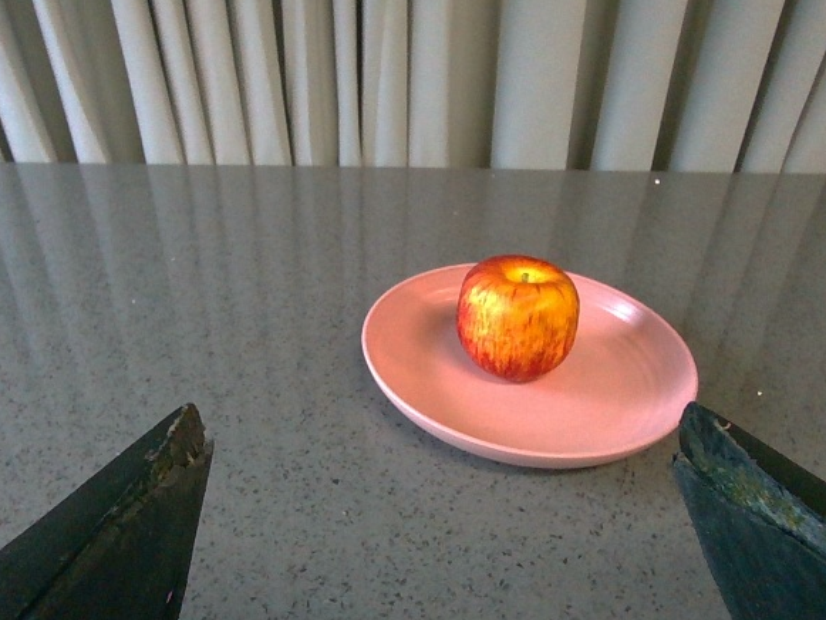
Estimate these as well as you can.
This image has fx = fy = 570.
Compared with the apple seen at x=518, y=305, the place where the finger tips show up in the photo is lower.
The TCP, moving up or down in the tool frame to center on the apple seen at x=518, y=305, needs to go 9.1 cm down.
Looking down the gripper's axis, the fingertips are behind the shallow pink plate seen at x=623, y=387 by 18.4 cm.
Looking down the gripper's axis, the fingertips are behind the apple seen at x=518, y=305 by 18.7 cm.
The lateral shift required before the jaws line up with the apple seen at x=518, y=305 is 6.6 cm to the right.
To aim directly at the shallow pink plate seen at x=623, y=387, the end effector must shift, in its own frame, down.
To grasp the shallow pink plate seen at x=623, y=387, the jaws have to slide right.
